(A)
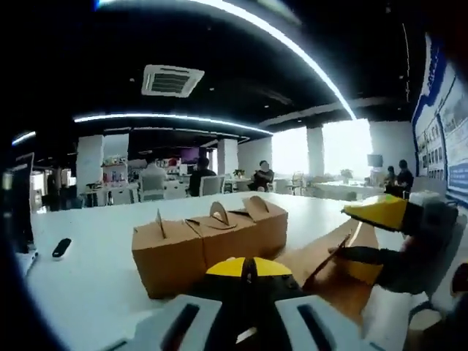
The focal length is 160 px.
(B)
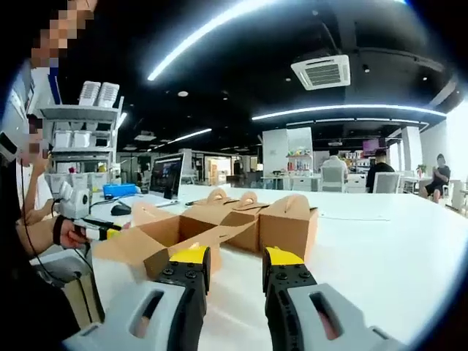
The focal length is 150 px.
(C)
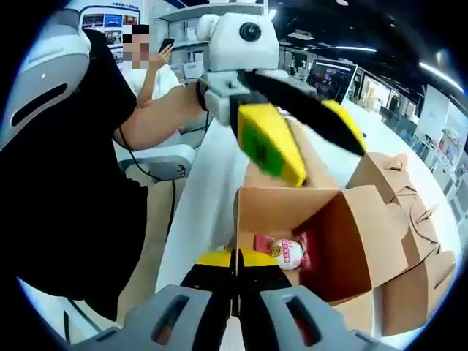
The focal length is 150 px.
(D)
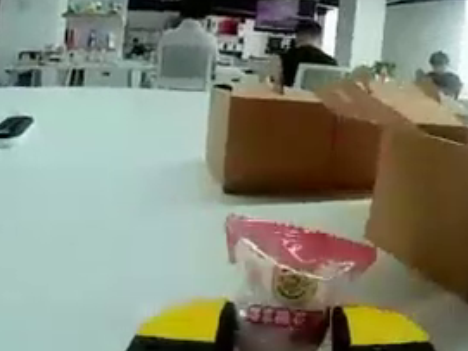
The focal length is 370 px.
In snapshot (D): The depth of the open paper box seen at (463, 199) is 0.17 m.
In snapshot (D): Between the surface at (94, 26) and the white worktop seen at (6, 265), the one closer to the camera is the white worktop seen at (6, 265).
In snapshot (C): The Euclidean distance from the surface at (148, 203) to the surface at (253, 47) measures 0.37 m.
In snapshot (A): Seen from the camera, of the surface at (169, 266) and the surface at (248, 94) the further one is the surface at (248, 94).
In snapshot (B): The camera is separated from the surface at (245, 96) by 3.13 m.
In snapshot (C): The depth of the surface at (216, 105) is 0.10 m.
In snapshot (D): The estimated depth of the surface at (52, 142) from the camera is 0.42 m.
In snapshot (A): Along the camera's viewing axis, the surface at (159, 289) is 0.15 m out.
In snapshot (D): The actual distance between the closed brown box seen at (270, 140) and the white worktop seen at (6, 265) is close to 0.22 m.
